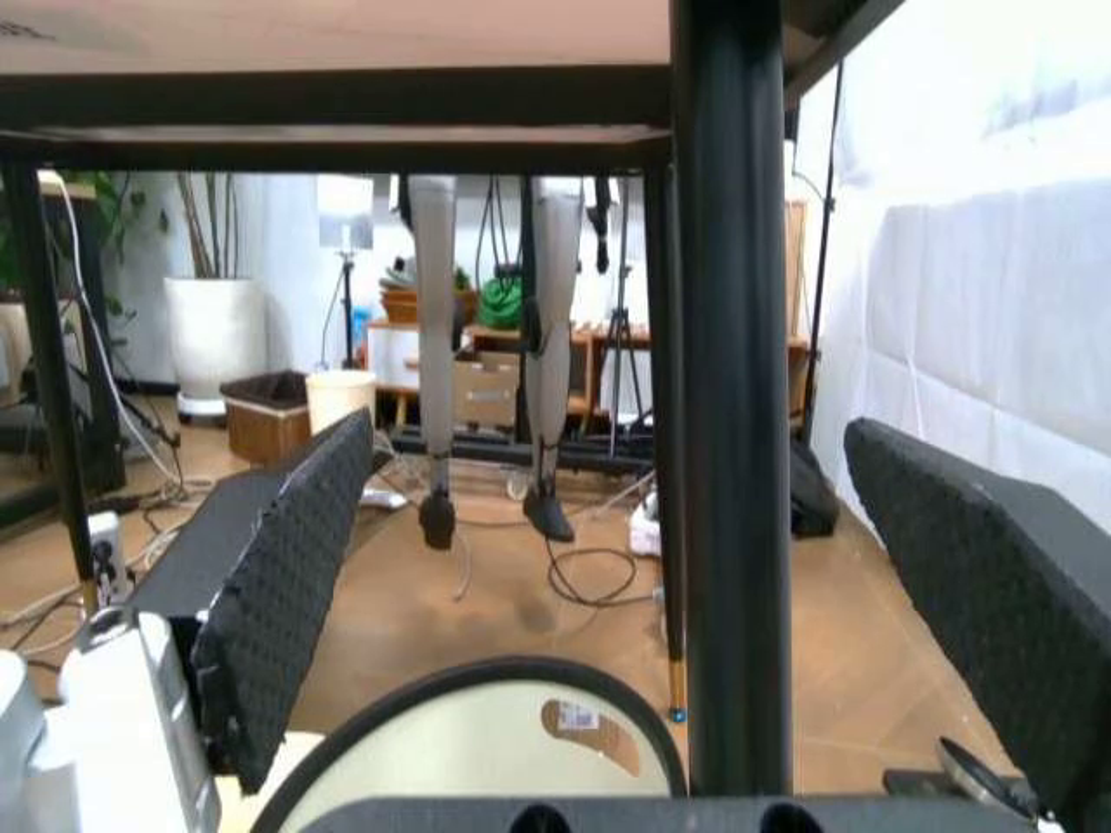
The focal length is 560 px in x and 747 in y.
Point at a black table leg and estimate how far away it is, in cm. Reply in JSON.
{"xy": [726, 51], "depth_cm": 22.2}
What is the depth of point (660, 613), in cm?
137.8
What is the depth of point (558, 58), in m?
0.481
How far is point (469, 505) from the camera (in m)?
1.903
